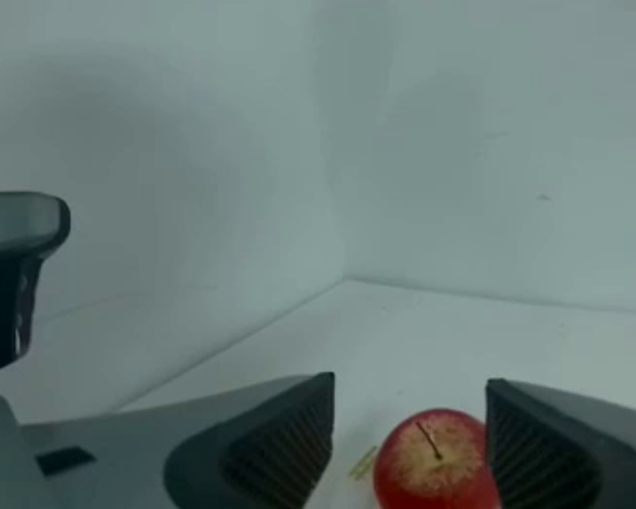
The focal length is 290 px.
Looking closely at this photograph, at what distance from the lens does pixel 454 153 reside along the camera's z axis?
1.177 feet

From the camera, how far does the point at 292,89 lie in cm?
55.3

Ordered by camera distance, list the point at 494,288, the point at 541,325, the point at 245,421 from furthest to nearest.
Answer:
the point at 494,288 → the point at 541,325 → the point at 245,421

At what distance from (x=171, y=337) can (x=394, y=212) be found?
419mm

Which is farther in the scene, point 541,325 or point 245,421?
point 541,325

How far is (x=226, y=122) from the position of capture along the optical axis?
1.619 ft

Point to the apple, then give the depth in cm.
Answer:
(435, 474), 13.9 cm

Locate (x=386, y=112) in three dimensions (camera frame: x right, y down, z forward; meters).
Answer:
(0.100, -0.225, 0.427)

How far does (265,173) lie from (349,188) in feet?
0.519

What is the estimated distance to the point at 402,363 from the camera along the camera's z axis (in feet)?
1.092

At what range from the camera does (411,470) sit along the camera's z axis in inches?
5.76

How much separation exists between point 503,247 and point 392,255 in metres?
0.210

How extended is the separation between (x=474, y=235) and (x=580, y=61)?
266 mm

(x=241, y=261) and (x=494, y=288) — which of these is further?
(x=241, y=261)

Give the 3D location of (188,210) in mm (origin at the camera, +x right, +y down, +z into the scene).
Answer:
(-208, -67, 479)

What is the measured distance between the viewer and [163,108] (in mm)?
435

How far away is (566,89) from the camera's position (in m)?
0.218

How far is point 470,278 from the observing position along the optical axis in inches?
16.02
